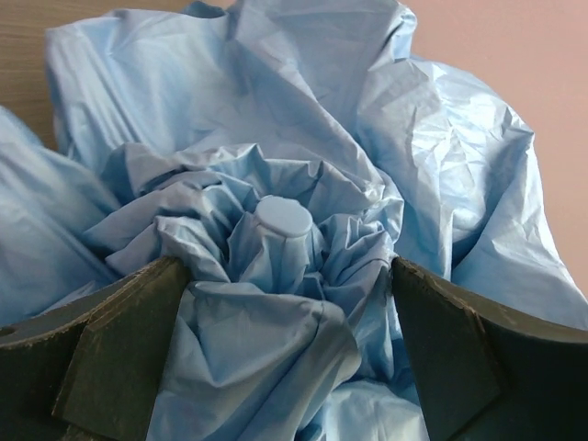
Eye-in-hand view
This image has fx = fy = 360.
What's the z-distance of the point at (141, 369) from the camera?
4.2 inches
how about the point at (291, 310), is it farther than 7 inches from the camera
Nope
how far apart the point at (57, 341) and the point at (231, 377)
2.5 inches
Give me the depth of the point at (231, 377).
4.8 inches
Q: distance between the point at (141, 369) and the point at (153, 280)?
1.1 inches
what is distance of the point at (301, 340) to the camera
4.8 inches
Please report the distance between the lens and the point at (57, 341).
2.7 inches
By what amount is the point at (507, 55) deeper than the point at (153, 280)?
17.8 inches
